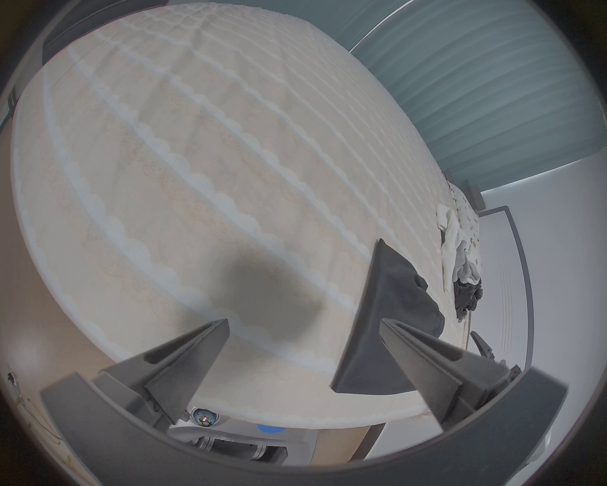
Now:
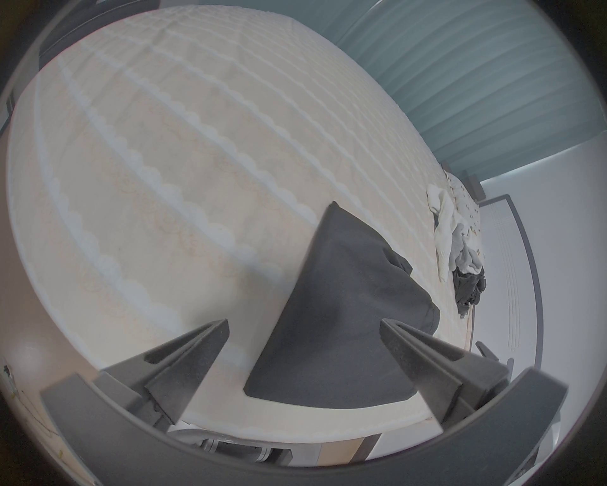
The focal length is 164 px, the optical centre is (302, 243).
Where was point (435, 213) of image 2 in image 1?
[443, 230]
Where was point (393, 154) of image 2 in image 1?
[412, 178]
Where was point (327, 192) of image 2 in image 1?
[375, 230]
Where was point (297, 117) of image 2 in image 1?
[348, 155]
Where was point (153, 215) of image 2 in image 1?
[262, 266]
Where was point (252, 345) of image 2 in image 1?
[336, 356]
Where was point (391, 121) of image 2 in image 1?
[407, 140]
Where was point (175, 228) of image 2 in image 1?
[282, 276]
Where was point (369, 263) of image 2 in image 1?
[405, 288]
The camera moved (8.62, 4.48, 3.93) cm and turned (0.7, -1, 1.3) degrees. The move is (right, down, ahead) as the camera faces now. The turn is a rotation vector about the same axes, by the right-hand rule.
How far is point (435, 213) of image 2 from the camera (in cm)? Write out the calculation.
Match in image 1: (443, 230)
Lens distortion: too large to triangulate
Depth by eye ≈ 44.1 cm
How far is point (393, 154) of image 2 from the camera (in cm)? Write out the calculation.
Match in image 1: (412, 178)
Lens distortion: too large to triangulate
Depth by eye ≈ 37.9 cm
